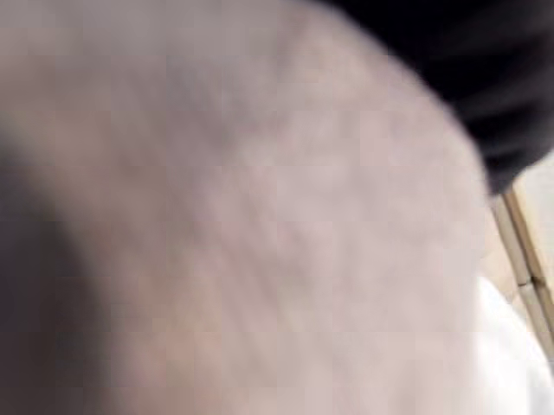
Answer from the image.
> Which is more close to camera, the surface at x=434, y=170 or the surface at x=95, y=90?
The surface at x=95, y=90
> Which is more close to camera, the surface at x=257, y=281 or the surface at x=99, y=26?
The surface at x=99, y=26
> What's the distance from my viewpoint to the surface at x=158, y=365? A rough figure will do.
Around 6 centimetres
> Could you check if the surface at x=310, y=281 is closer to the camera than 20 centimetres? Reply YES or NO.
YES
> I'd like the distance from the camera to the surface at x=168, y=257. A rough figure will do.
Around 7 centimetres
